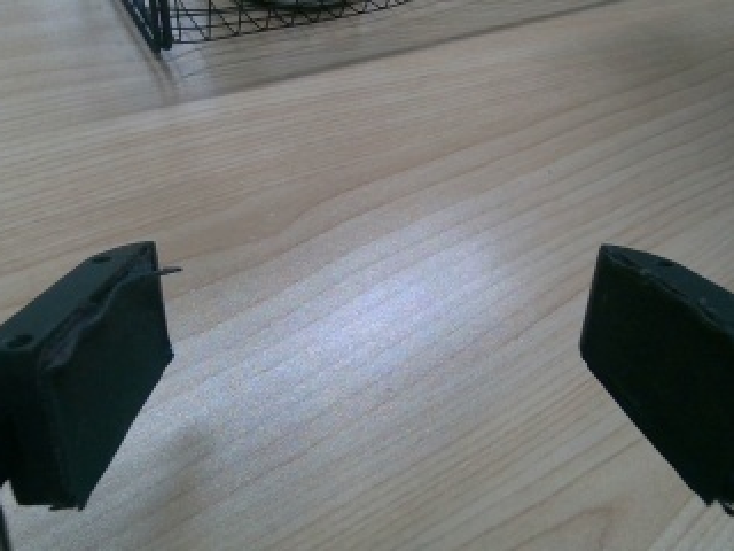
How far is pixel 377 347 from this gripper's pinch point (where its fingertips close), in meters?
0.048

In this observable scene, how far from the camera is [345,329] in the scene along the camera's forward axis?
15.6 centimetres

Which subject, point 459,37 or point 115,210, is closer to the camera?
point 115,210

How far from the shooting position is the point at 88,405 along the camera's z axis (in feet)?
0.230

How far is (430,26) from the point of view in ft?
0.833

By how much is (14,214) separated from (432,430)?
14.6 cm

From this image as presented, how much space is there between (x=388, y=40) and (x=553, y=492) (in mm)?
205

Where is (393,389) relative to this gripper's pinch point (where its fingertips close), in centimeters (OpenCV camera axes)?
(0.3, 3.2, 3.8)

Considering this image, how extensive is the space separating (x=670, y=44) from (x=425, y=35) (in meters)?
0.156

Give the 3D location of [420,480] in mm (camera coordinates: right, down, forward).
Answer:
(15, 57, 138)

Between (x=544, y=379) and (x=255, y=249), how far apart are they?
0.103 metres

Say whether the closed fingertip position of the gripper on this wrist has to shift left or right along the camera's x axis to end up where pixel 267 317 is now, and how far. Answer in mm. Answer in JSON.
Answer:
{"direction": "left", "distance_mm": 36}

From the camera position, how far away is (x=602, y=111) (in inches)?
9.68

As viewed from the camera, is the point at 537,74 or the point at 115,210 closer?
the point at 115,210

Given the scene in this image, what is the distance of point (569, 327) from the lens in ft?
0.574

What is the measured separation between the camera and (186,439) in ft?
0.425

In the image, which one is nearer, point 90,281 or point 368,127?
point 90,281

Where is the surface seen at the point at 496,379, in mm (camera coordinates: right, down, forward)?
(41, 33, 159)

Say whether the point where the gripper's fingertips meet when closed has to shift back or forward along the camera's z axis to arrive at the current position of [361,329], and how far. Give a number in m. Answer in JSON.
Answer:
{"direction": "forward", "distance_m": 0.046}

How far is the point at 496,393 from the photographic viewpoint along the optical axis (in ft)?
0.512

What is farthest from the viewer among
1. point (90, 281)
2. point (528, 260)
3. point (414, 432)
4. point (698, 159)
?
point (698, 159)

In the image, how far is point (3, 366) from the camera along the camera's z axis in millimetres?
60

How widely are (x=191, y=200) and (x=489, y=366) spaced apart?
11.4 centimetres

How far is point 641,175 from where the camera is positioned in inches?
8.92

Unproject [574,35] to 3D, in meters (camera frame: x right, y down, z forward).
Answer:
(0.114, -0.132, 0.279)

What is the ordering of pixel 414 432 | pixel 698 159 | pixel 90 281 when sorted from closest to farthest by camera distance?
pixel 90 281 → pixel 414 432 → pixel 698 159

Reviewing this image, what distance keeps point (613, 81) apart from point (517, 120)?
0.075 m
